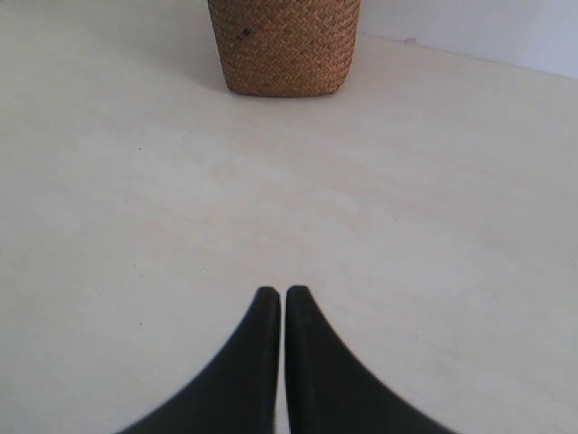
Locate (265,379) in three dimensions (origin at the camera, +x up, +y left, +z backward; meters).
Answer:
(-0.030, 0.004, -0.074)

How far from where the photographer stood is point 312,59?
58.7 centimetres

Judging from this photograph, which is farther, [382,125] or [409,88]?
[409,88]

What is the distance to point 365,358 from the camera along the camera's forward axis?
0.366m

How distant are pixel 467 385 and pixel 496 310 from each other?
0.253 ft

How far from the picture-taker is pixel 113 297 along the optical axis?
0.413 m

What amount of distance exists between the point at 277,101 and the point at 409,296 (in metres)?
0.339

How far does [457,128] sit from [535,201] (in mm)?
137

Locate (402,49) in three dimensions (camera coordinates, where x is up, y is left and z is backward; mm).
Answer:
(239, -183, -713)

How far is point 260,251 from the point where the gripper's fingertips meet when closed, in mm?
325

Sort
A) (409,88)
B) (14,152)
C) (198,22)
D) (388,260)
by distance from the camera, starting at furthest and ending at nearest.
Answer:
(198,22) > (409,88) > (14,152) > (388,260)

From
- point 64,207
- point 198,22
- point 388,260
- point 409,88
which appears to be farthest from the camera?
point 198,22

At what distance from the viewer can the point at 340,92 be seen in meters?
0.638

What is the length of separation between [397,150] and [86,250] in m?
0.368

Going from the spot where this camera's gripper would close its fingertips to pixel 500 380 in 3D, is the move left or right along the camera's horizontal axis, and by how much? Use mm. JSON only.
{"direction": "right", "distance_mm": 167}

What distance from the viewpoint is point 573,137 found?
54.8cm

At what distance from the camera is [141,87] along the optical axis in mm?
663

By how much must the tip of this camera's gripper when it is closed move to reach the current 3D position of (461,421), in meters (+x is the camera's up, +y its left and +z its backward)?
(-0.132, -0.128, -0.211)

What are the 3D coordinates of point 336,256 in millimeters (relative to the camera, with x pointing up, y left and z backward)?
(-56, -48, -439)

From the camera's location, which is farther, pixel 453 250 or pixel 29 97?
pixel 29 97

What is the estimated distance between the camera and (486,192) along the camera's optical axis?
49.2 cm

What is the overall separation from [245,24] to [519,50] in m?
0.399

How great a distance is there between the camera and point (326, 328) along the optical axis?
3.56 inches

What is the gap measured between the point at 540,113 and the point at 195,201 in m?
0.455

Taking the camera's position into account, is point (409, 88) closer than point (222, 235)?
No

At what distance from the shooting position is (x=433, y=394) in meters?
0.345

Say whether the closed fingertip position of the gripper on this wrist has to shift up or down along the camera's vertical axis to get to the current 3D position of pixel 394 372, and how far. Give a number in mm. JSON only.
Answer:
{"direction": "down", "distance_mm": 106}
